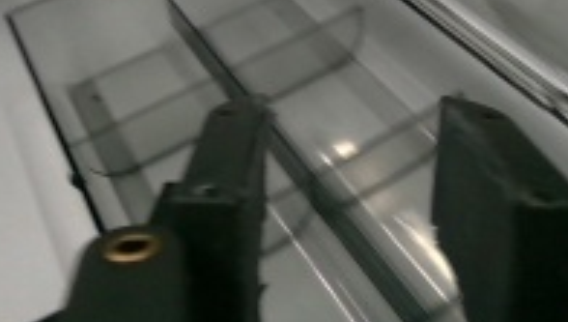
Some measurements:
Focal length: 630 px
Estimate the distance from the camera to the surface at (59, 224). 9.0 in
I need to know: is the surface at (410, 207) over 6 in from the camera? (Y/N) Y
Distance of the surface at (178, 62) relative to the surface at (30, 187)? 3.1 in
Work out how far the surface at (250, 210) is from the camera's viewpoint. 3.2 in
From this vantage point, how far off is the surface at (178, 62)? 10.7 in
How far away from the viewer does the surface at (30, 187) sit? 9.5 in
is the surface at (178, 277) further away than 1 in from cam
(Y/N) Y
Report the depth value at the surface at (178, 294). 2.6 in
